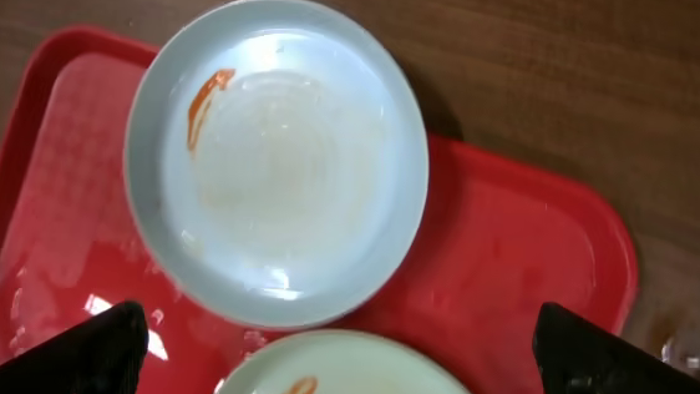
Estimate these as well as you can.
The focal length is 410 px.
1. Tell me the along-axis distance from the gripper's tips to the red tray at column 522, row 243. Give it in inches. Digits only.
4.4
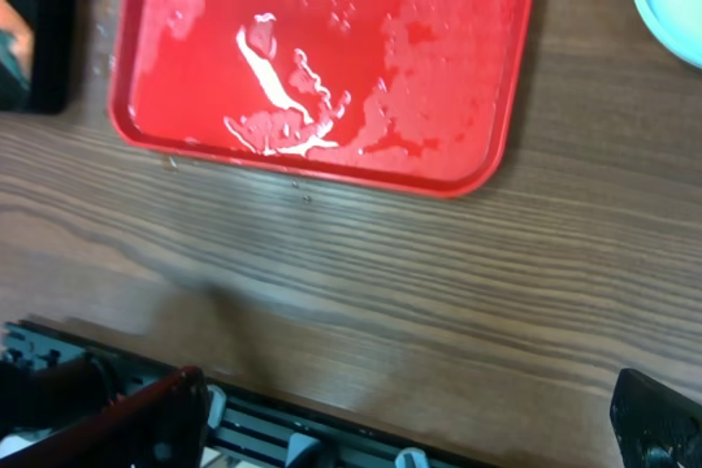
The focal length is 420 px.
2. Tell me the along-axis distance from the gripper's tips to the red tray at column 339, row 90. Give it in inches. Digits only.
13.1
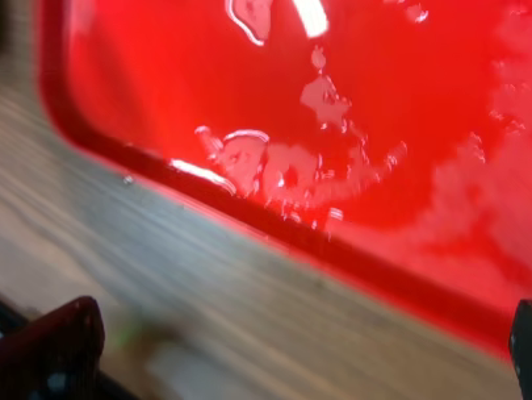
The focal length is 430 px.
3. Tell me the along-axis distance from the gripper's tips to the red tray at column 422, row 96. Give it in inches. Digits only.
5.0
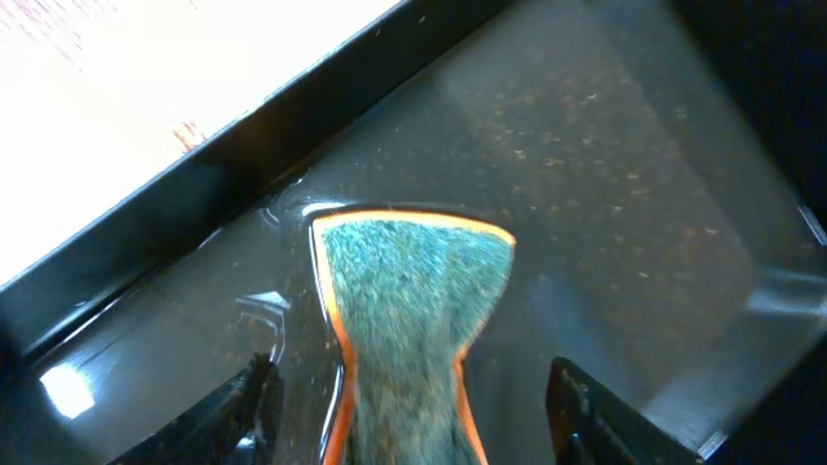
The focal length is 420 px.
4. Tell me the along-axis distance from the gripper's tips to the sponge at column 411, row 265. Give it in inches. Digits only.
0.7
